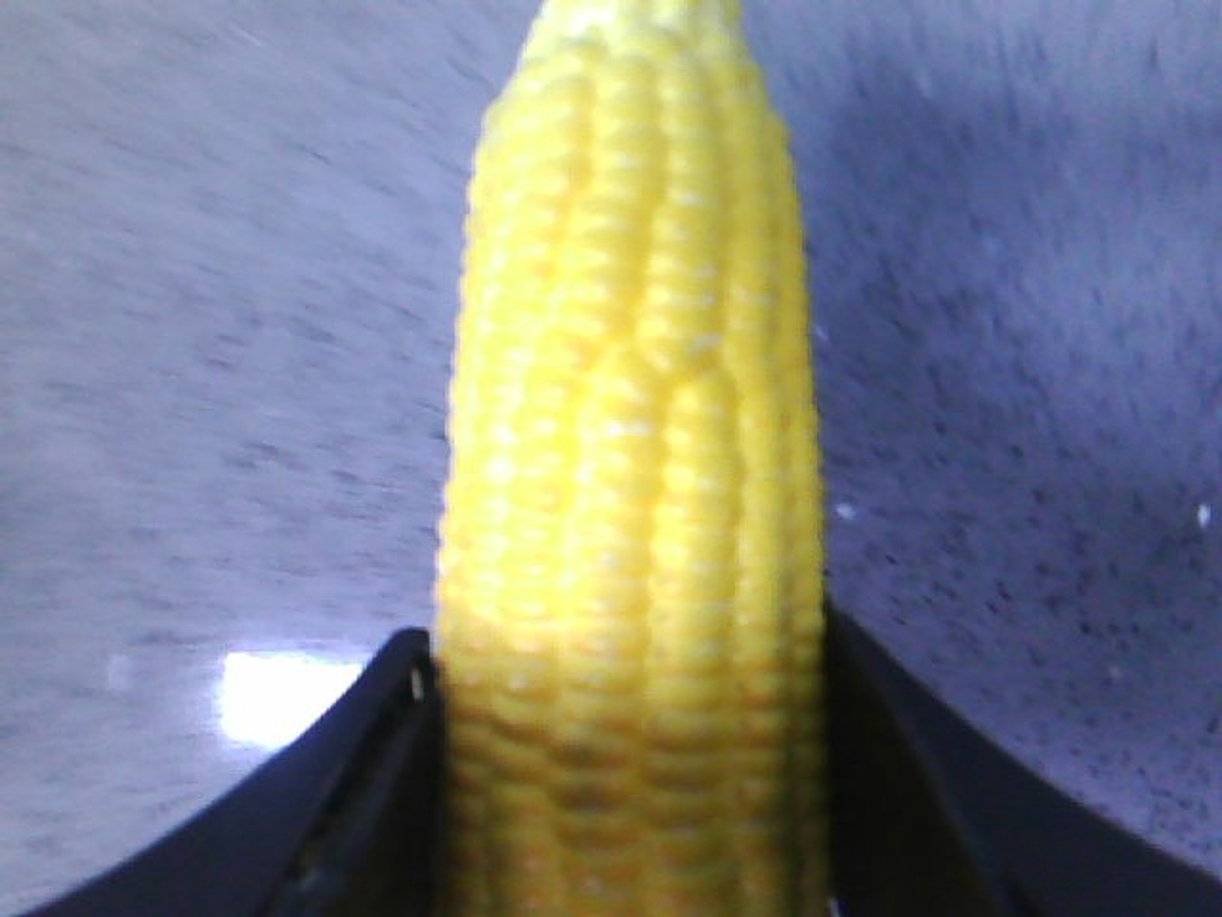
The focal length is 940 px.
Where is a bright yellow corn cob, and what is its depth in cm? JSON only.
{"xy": [631, 625], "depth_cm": 8.6}
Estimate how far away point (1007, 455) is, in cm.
20.7
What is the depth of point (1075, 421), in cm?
20.5
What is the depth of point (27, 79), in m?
0.24
